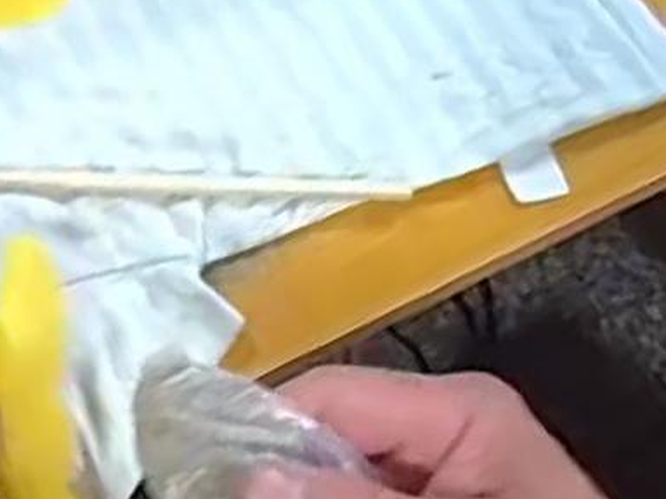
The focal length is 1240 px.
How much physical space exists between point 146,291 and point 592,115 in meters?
0.179

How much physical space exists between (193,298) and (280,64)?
0.353 ft

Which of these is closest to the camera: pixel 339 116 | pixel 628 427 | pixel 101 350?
pixel 101 350

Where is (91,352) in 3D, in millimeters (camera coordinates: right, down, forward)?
(-84, 36, 430)

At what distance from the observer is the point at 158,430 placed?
0.996ft

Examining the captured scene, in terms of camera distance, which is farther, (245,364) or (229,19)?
(229,19)

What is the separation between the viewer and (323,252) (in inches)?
18.22

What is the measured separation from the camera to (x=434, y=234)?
46.8 centimetres

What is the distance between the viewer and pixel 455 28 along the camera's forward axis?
19.92 inches

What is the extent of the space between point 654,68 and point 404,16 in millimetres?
98

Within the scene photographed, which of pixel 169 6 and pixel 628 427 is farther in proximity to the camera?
pixel 628 427

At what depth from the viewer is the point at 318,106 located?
47.6cm

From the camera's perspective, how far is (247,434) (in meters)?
0.311

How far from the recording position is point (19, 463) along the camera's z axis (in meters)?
0.364

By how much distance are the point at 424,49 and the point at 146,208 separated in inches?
5.14

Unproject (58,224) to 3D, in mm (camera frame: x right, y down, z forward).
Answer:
(-102, -9, 453)

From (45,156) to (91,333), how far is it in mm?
78

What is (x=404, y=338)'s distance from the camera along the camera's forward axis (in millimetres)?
979

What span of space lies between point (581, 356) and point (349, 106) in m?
0.564

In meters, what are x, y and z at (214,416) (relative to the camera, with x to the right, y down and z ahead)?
(-0.030, 0.041, 0.310)

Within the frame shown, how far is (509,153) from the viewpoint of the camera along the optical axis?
1.563 feet

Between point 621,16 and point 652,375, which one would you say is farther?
point 652,375

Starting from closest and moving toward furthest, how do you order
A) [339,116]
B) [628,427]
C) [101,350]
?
[101,350] < [339,116] < [628,427]
